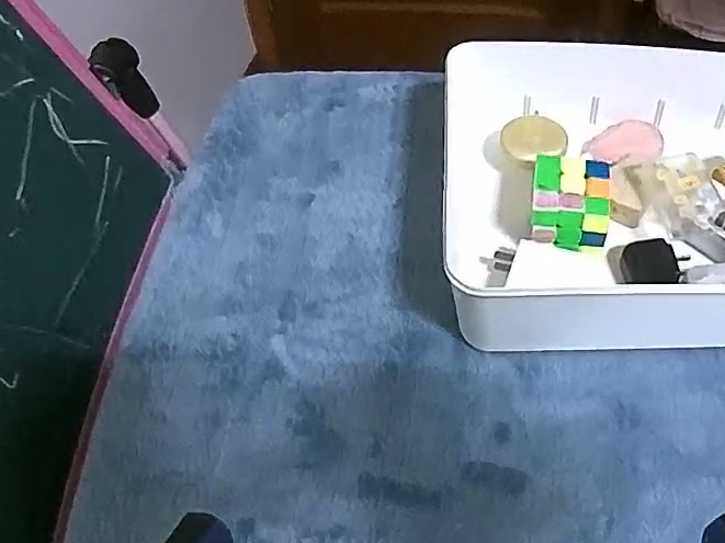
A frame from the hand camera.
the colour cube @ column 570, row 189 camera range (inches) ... 17.9
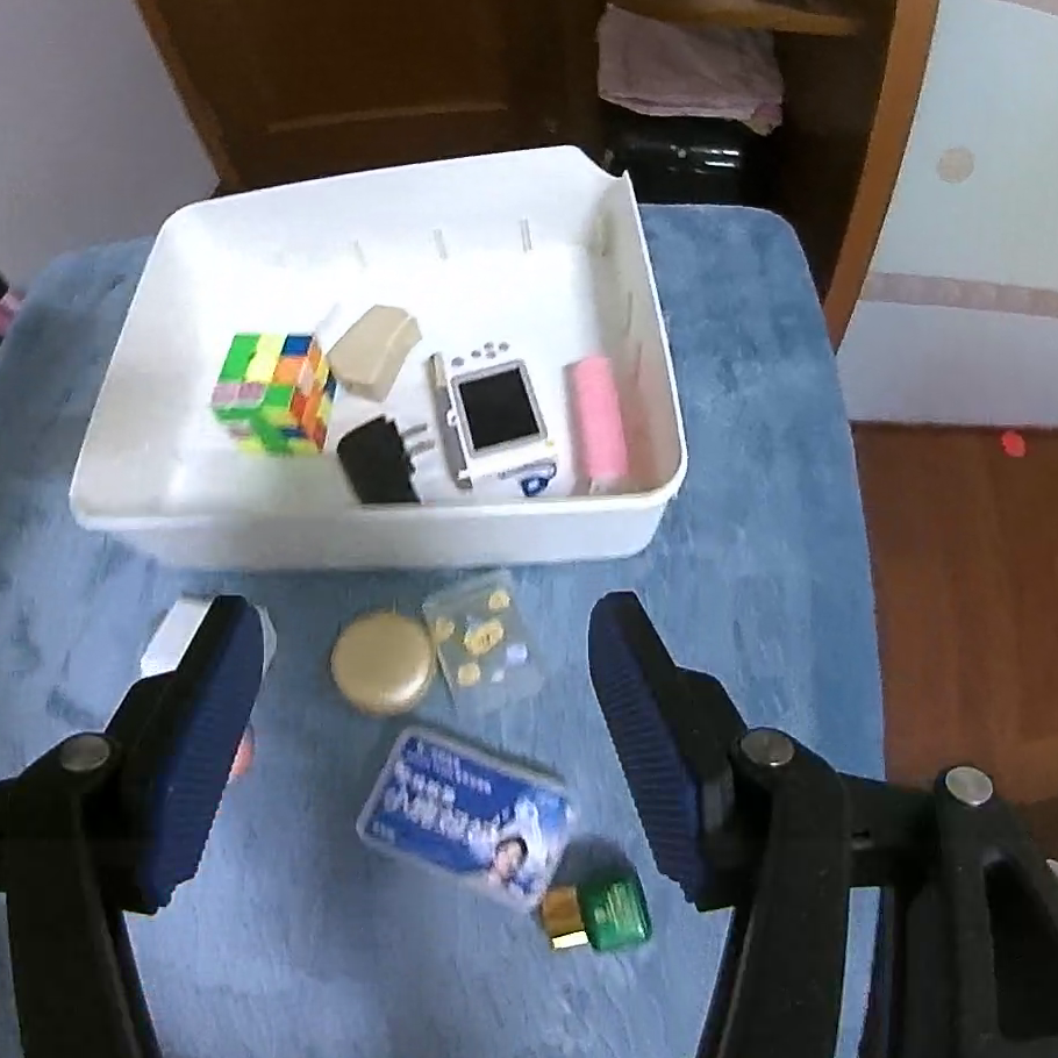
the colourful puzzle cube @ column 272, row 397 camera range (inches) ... 15.6
